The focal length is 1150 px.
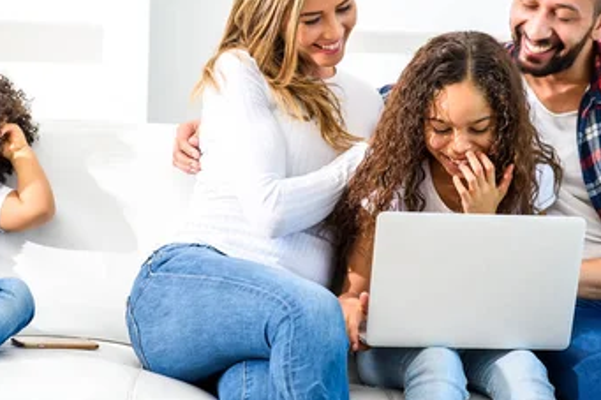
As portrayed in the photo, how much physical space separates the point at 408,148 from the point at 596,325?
0.44 m

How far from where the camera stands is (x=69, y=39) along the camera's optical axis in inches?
134

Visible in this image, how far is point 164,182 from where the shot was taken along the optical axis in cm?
238

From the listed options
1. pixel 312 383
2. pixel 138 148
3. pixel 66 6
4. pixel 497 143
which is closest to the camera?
pixel 312 383

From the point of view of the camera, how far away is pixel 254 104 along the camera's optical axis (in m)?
2.00

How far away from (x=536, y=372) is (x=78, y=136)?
3.62 ft

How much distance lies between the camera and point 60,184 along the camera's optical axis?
2377mm

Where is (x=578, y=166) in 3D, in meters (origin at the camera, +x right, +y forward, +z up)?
(0.52, 2.17, 0.06)

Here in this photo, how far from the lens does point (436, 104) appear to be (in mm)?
1973

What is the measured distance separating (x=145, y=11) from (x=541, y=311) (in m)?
1.70

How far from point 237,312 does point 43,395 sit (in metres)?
0.33

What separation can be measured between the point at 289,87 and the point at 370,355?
1.62 feet

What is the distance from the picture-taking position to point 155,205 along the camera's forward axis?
2.37 metres

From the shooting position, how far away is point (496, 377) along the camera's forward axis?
1.86 meters

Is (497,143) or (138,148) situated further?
(138,148)

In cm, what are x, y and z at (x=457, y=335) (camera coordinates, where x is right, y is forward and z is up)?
(25, 185, -22)

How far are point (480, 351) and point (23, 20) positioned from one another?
5.76ft

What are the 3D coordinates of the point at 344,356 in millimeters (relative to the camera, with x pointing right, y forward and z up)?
(66, 1739, -235)

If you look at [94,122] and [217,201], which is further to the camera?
[94,122]

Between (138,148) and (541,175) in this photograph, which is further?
(138,148)

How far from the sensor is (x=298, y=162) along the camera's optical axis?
6.72 ft

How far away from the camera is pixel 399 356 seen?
1.96 meters

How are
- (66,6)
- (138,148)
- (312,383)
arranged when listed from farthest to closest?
(66,6)
(138,148)
(312,383)
